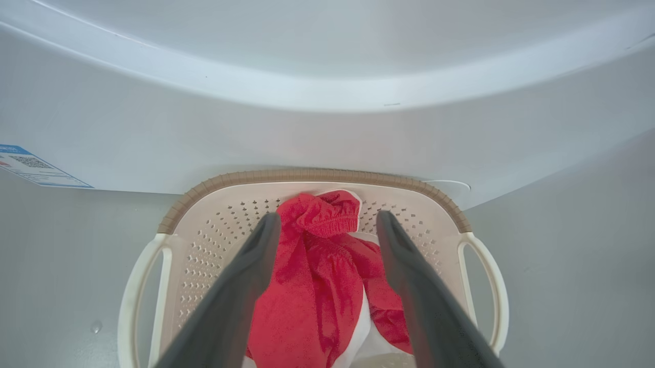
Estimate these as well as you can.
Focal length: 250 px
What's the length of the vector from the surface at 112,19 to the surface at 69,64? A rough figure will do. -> approximately 4 cm
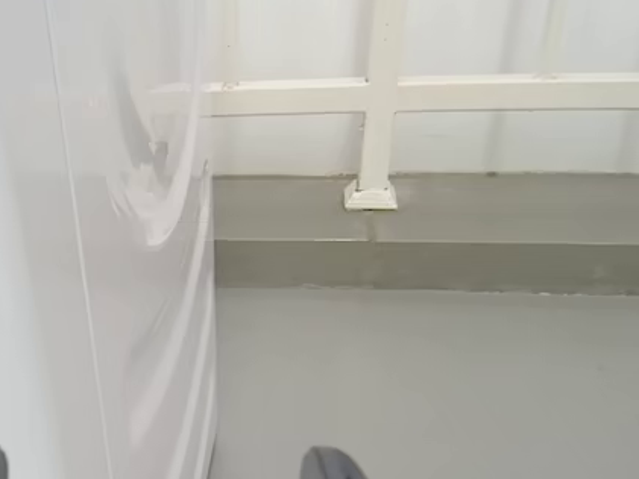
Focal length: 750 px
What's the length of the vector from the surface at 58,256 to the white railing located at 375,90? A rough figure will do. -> approximately 95 cm
